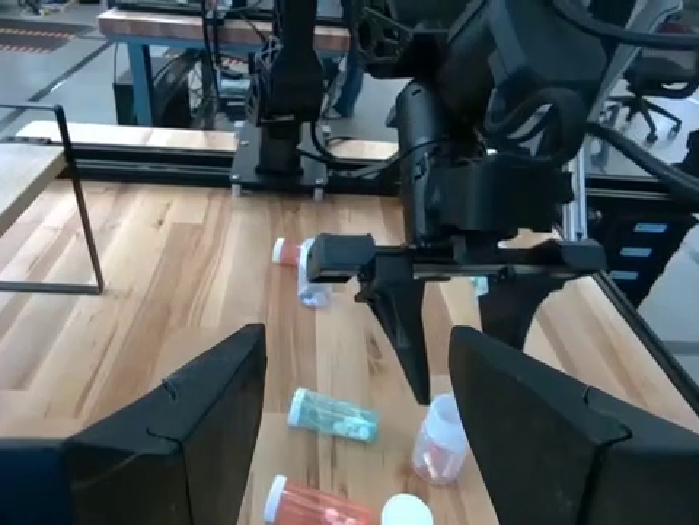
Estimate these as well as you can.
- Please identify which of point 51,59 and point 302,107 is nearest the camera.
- Point 302,107.
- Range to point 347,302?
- ~457 millimetres.
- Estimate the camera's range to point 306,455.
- ~328 millimetres.
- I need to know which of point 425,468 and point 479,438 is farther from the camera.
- Point 425,468.
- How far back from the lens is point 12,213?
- ~281 millimetres.
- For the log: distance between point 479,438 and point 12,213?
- ~309 millimetres.
